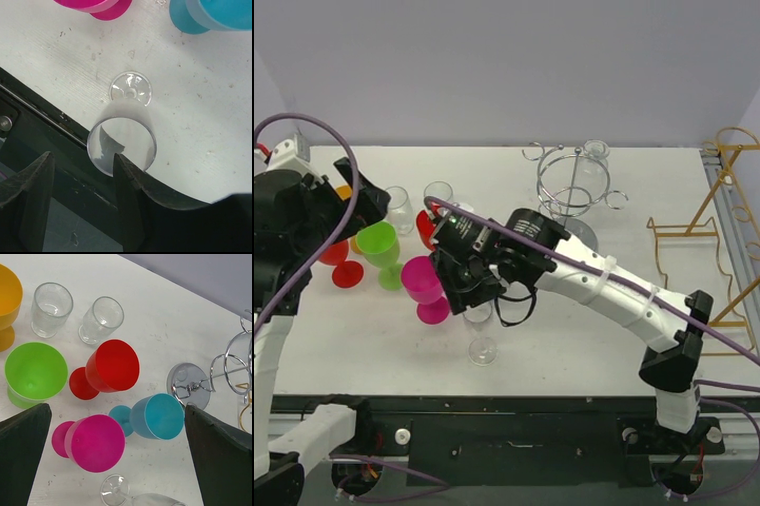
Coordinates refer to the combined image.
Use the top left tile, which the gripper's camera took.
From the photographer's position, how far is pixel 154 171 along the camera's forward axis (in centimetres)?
42.2

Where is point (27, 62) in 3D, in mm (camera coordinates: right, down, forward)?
(-167, -108, 364)

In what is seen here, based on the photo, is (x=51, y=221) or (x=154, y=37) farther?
(x=51, y=221)

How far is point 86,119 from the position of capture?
0.393 metres

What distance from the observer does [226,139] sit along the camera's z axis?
15.51 inches

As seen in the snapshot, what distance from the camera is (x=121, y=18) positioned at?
337 millimetres

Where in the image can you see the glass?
(123, 137)

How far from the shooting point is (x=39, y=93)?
38.0cm

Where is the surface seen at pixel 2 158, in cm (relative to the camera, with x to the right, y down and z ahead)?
(-25.0, 6.6, 42.7)

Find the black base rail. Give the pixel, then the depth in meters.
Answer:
(39,121), 0.399 meters

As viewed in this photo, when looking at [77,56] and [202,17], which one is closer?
[202,17]

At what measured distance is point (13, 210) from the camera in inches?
2.34

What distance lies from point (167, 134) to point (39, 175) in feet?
1.044

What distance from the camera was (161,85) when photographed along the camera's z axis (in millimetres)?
369

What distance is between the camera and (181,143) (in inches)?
15.77

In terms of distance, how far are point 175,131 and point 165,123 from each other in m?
0.022

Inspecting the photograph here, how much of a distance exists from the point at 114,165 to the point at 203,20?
0.148m

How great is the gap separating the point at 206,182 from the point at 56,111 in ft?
0.954

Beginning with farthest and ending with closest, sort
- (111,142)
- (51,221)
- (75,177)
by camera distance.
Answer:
1. (51,221)
2. (75,177)
3. (111,142)
